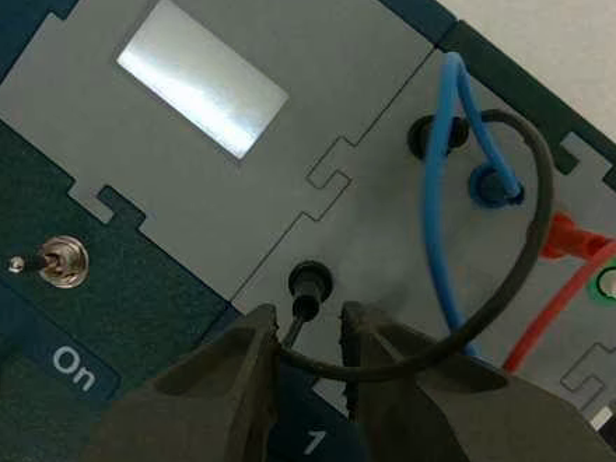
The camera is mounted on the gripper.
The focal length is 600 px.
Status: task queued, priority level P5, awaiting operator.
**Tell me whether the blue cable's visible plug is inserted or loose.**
It is inserted in a socket on the grey panel.

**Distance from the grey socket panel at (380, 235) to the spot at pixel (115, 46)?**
It comes to 99 mm.

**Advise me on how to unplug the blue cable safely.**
Grip it by the plug rather than the wire and pull it straight out of the socket.

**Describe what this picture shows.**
A gripper's dark jaws are near a black cable on a task board with grey panels, blue and red cables, and a metal toggle switch.

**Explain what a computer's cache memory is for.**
It keeps frequently used data close to the processor so it can be accessed faster.

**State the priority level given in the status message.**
Priority level P5.

